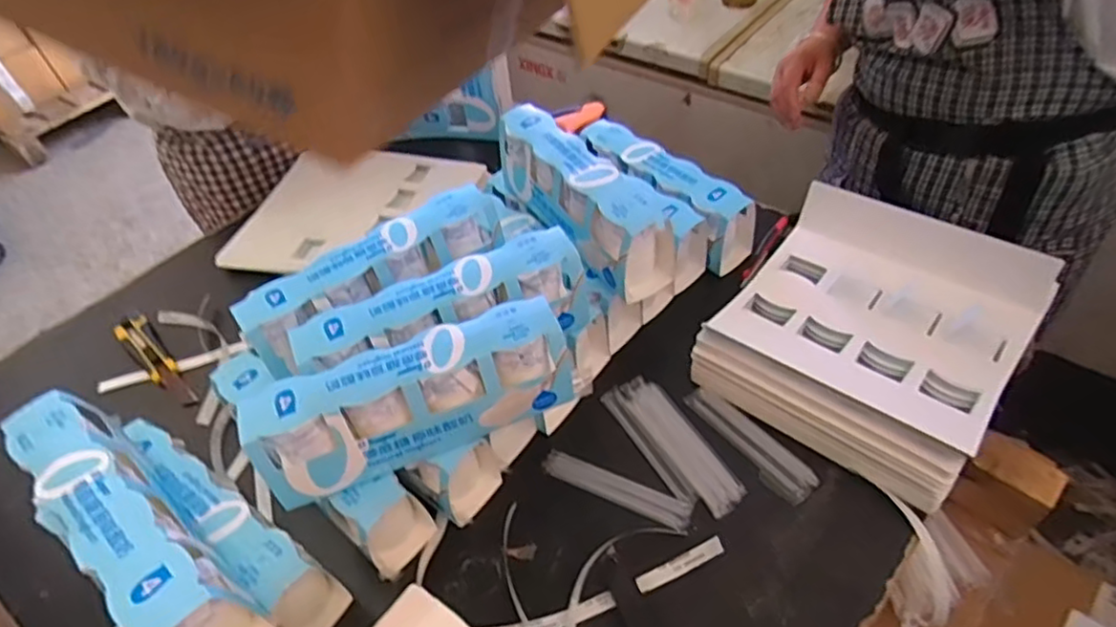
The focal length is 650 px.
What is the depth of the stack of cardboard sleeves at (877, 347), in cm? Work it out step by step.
Endpoints: (707, 321), (976, 456)
True size: about 32.9 cm
Size in pixels = sqrt((976 - 707)^2 + (456 - 321)^2) = 301 px
Distance = focal length * true size / size in pixels = 650 * 32.9 / 301 = 71.0 cm
